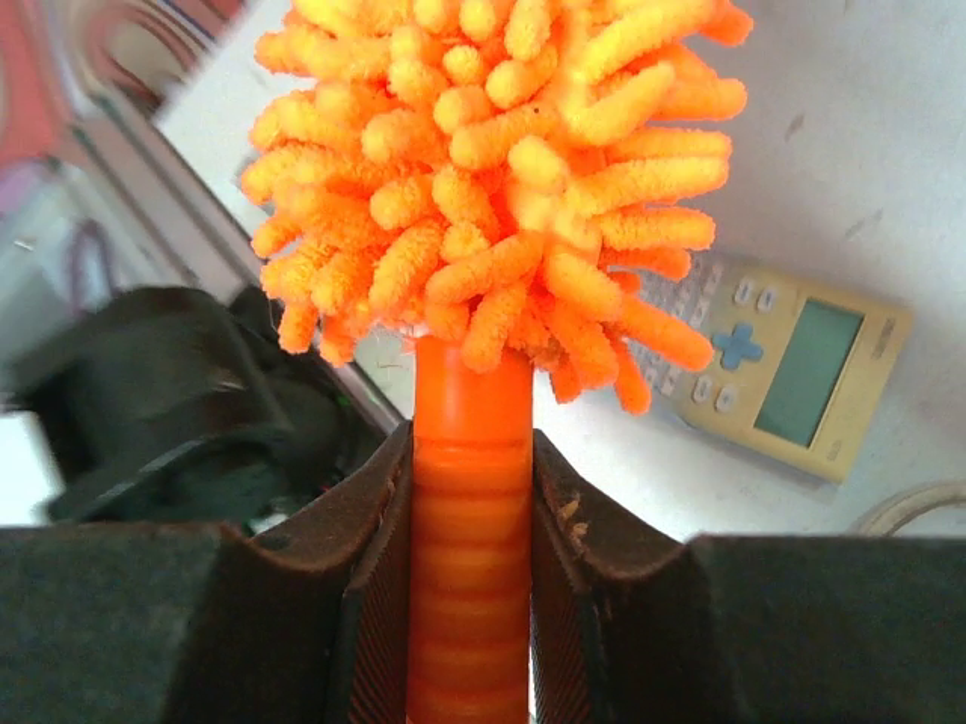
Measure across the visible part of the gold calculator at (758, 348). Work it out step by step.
Physical size ~ 7.6 cm
Edge pixels: (723, 437), (788, 273)
Apparent size = sqrt((788 - 723)**2 + (437 - 273)**2) = 176 px
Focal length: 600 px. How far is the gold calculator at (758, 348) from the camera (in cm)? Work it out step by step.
Distance = focal length * physical size / apparent size = 600 * 7.6 / 176 = 25.9 cm
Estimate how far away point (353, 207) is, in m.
0.10
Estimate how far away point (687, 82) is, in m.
0.11
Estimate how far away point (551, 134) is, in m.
0.10
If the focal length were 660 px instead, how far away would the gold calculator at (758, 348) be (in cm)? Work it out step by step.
Distance = focal length * physical size / apparent size = 660 * 7.6 / 176 = 28.5 cm
